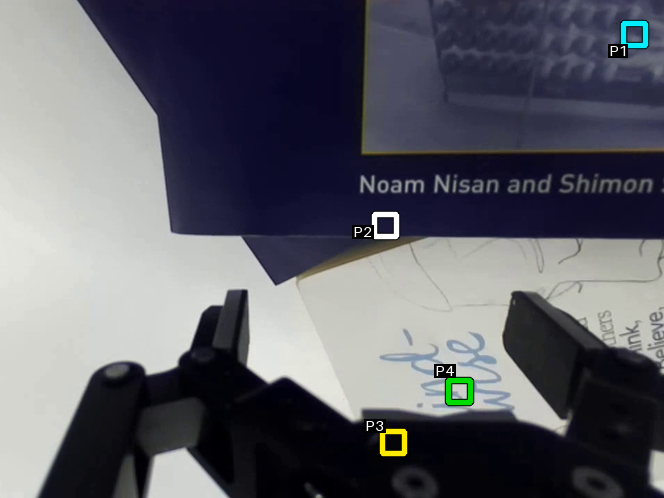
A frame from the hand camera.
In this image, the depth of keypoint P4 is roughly 0.221 metres.
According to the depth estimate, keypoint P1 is 0.136 metres from the camera.
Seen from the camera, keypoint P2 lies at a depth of 0.156 metres.
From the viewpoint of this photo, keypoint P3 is 0.084 metres away.
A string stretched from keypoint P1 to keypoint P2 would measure 0.083 metres.
